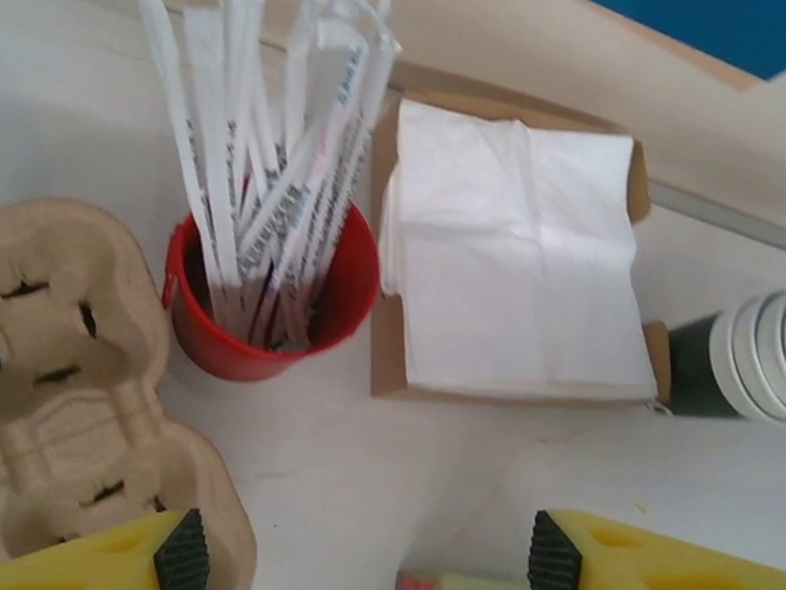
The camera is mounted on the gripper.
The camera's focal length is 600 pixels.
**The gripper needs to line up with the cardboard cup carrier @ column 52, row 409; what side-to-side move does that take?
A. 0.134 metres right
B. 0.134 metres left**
B

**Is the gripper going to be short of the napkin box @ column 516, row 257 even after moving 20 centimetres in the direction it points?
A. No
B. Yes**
B

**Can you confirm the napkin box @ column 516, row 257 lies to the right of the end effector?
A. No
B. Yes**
B

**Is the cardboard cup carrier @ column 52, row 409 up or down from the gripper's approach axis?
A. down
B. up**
A

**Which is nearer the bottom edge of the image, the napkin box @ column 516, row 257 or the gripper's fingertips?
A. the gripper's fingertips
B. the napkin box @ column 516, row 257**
A

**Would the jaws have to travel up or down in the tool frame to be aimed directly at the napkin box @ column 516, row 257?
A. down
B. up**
A

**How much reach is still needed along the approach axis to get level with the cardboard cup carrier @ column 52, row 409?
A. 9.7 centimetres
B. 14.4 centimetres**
B

